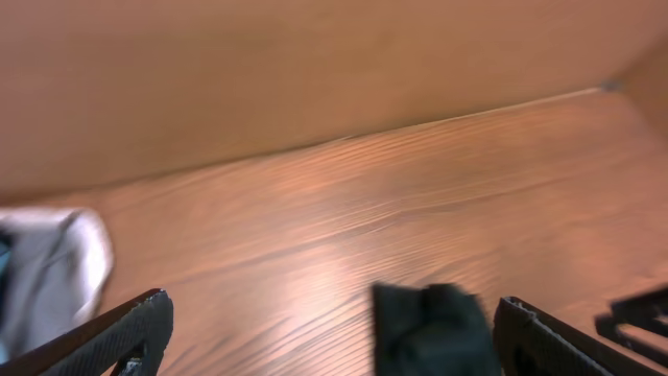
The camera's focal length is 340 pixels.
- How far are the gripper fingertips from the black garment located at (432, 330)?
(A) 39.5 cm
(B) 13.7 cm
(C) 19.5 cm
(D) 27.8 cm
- A
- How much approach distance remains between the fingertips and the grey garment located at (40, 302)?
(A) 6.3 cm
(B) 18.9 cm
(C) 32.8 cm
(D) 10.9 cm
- B
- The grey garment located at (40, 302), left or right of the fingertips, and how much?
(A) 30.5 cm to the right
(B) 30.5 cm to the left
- B
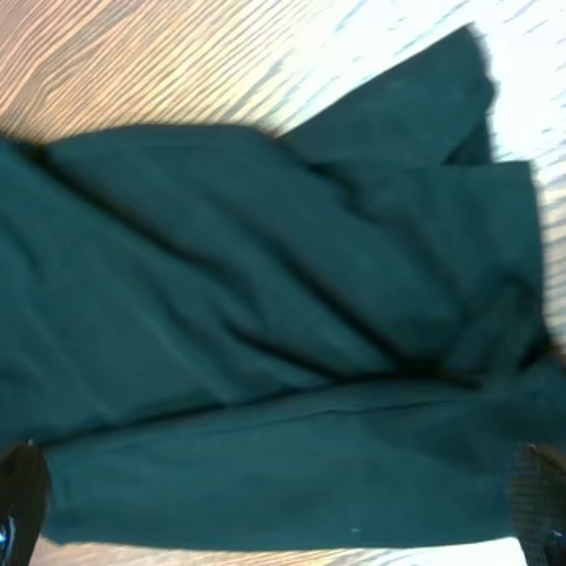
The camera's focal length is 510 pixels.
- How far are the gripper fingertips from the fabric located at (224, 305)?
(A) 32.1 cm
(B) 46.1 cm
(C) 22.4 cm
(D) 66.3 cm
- C
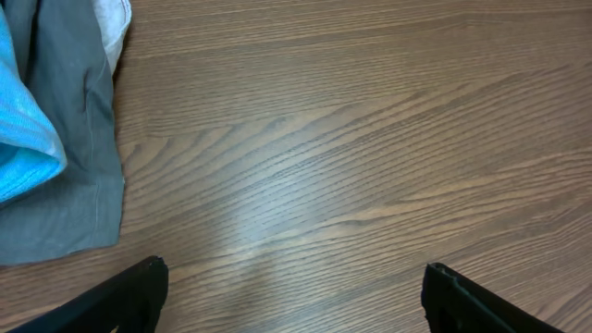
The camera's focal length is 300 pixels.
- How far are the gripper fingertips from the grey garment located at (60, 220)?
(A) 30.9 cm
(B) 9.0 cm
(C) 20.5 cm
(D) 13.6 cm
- C
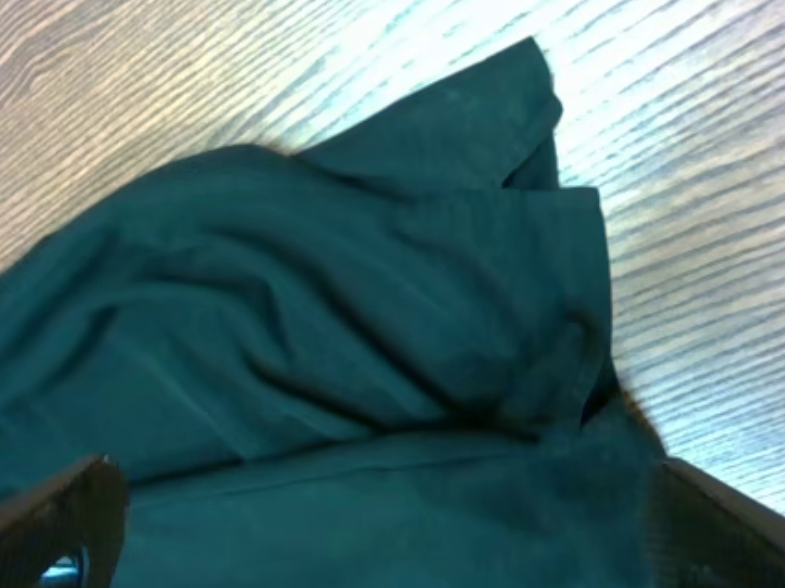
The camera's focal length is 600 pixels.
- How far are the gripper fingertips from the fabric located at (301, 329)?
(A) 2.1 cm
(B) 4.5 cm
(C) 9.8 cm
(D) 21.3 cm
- D
